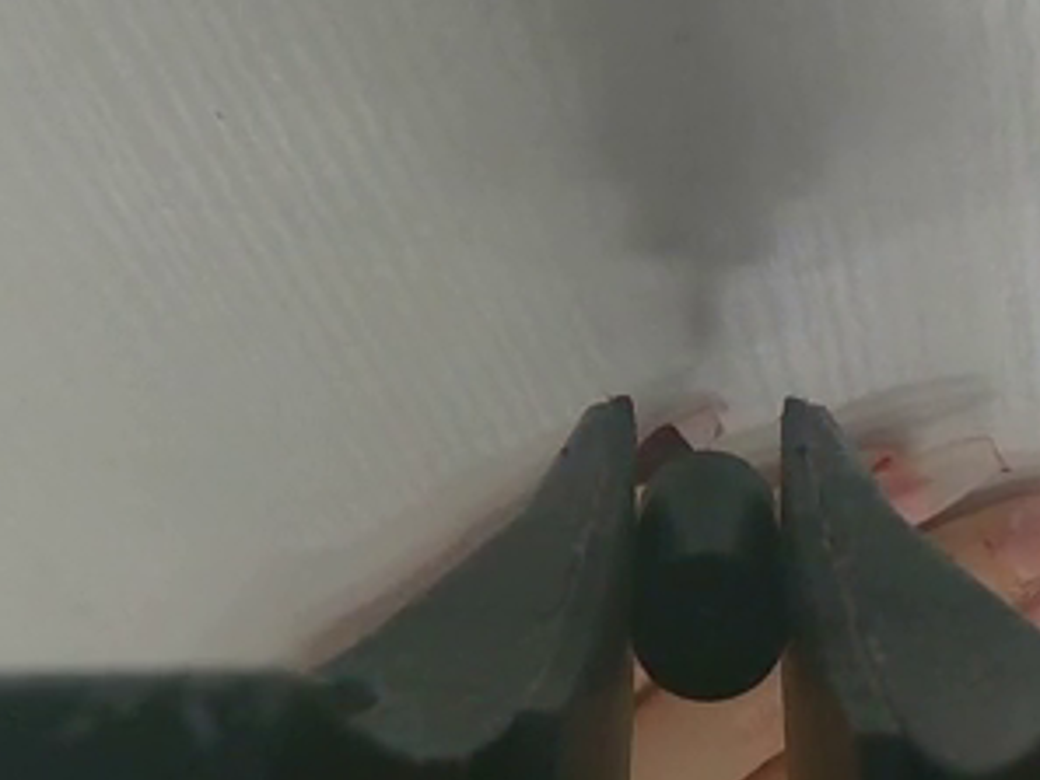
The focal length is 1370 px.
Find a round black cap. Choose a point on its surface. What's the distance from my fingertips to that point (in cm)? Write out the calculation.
Where the fingertips would meet: pixel (712, 435), depth ≈ 14.9 cm
Round black cap: pixel (705, 571), depth ≈ 11.8 cm
Forward = object depth - fingertip depth = 11.8 - 14.9 = -3.1 cm
Right of the fingertips ≈ 0.0 cm
Down from the fingertips ≈ 0.8 cm
Distance = √(forward² + right² + down²) = √((-3.1)² + 0.0² + 0.8²) = 3.2 cm
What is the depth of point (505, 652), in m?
0.082
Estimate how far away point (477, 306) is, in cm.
17.0
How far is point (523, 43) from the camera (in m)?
0.148
